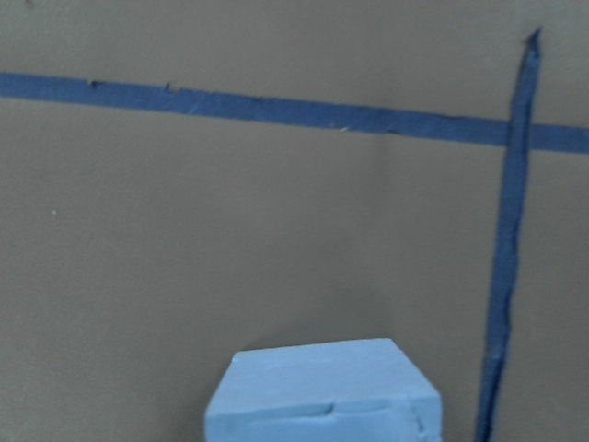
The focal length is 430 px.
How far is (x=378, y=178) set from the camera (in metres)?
0.172

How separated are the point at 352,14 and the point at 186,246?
0.380 ft

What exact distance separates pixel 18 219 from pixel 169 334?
0.256 ft

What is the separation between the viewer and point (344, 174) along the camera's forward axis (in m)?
0.172

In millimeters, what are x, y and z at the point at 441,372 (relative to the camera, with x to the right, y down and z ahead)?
(58, 59, 170)

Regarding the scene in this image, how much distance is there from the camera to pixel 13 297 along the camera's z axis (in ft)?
0.570

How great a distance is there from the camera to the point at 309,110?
173 mm

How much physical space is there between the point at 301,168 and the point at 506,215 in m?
0.085

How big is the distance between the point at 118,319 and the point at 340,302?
0.295ft

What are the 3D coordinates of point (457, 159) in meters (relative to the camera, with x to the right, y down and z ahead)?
(0.066, -0.026, 0.172)

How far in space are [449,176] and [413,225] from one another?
0.080 feet

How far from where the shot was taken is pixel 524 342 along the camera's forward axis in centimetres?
17.0

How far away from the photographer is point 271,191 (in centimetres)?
17.2

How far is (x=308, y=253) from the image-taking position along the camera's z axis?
17.2cm

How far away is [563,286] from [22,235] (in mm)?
220

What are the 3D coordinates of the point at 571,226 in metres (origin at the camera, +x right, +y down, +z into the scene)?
(0.111, 0.001, 0.172)

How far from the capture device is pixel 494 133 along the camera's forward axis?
173 mm

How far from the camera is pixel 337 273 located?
171 millimetres
